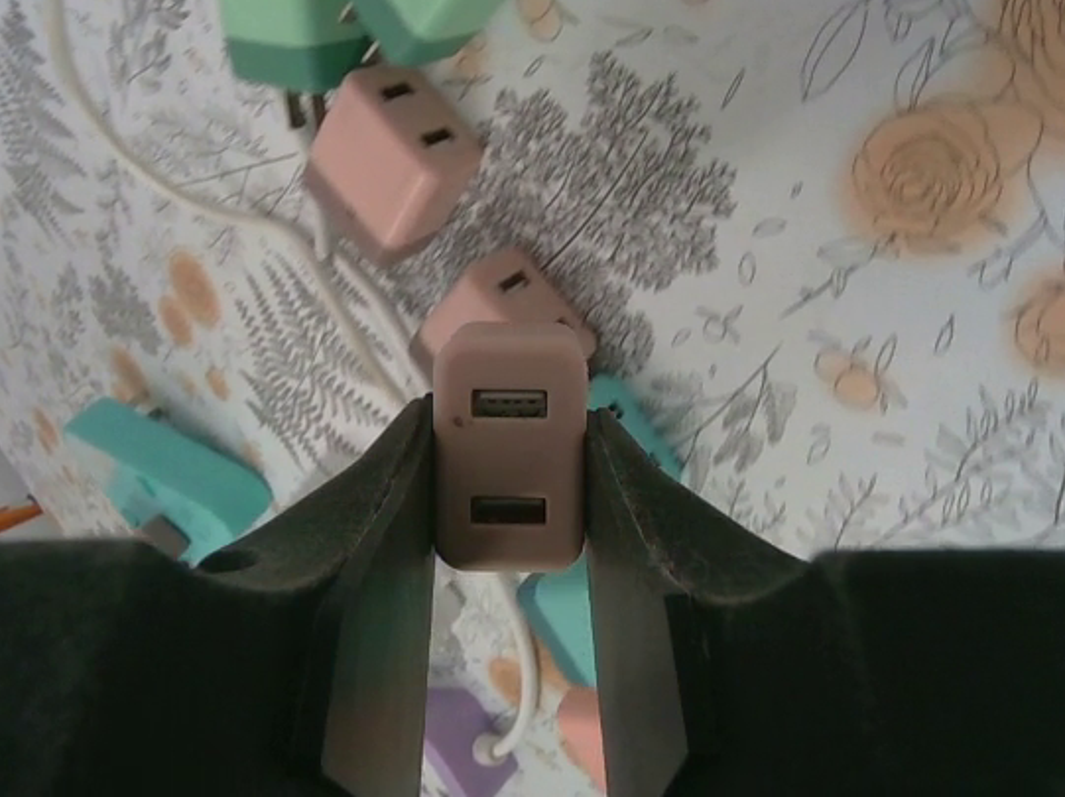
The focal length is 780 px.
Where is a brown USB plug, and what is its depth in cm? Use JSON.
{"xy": [508, 382], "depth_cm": 12.5}
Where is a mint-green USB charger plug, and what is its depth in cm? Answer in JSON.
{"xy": [290, 40], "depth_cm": 21.2}
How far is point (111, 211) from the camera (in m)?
0.399
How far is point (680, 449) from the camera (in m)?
0.223
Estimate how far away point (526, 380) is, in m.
0.125
